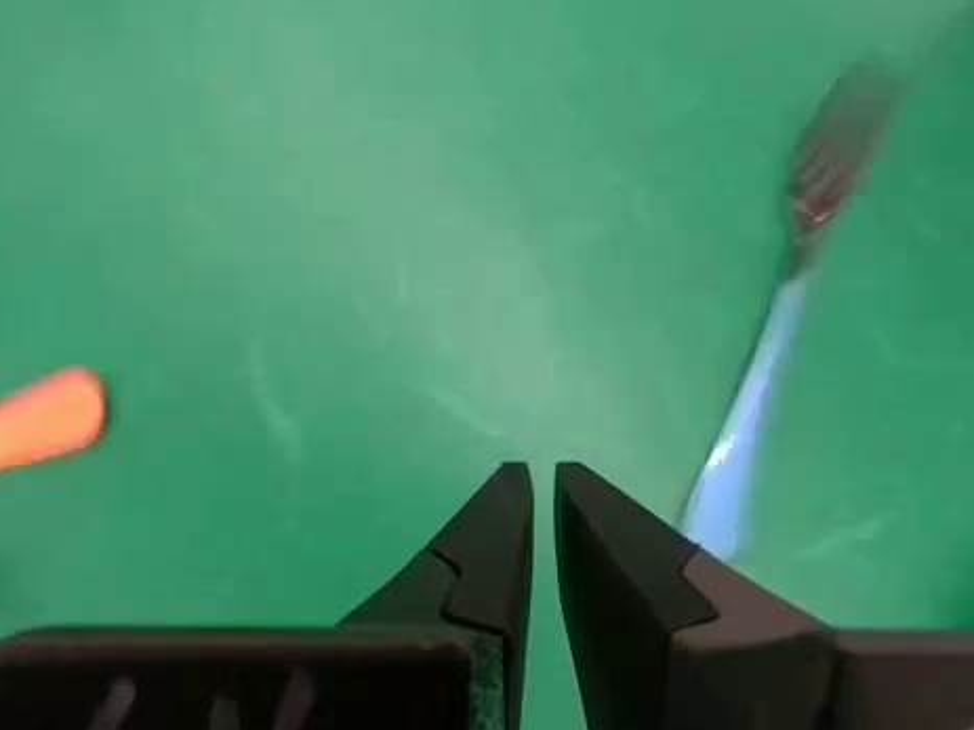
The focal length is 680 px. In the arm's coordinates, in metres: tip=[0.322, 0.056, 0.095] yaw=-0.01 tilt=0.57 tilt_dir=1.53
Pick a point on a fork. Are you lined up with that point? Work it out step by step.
Fork: pixel (840, 139)
Where the gripper would land: (509, 503)
Error right in the image ≈ 0.117 m
Error up in the image ≈ 0.126 m
Image right, in the arm's axes = (cos(yaw), sin(yaw)) = (cos(-0.01), sin(-0.01)) = (1.000, -0.010)
Image up, in the arm's axes = (-sin(yaw), cos(yaw)) = (0.010, 1.000)
Move = error right · image right + error up · image up = 0.117 · (1.000, -0.010) + 0.126 · (0.010, 1.000) = (0.118, 0.125) m
Target = tip + move = (0.322, 0.056) + (0.118, 0.125) = (0.440, 0.181) m
Length of the move = √(0.118² + 0.125²) = 0.172 m
Lined up (within 0.02 m)? 0.172 ≥ 0.02, so no
